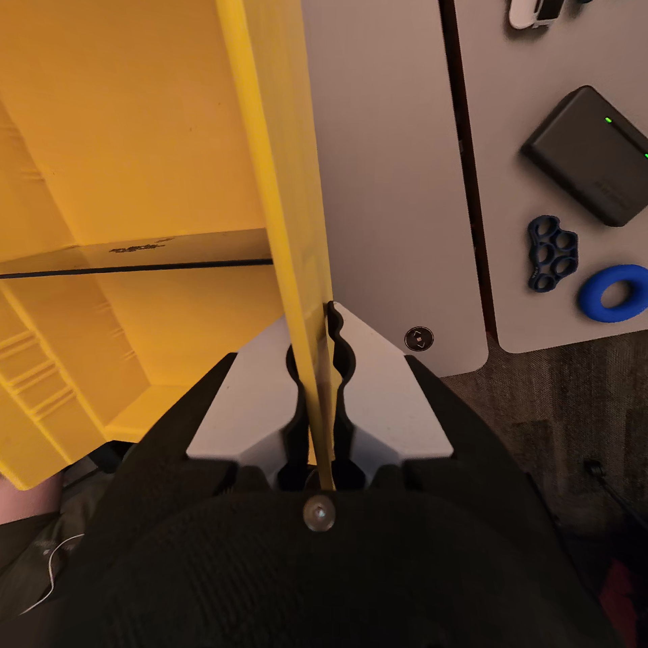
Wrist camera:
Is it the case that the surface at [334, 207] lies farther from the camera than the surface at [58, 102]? Yep
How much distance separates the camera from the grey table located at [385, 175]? 0.277 m
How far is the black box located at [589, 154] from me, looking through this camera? 0.254 m
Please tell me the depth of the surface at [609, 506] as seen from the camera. 1.290 m
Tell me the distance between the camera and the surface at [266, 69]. 0.066 m
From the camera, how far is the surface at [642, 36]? 0.232 m
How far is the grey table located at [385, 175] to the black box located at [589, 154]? 0.186 m
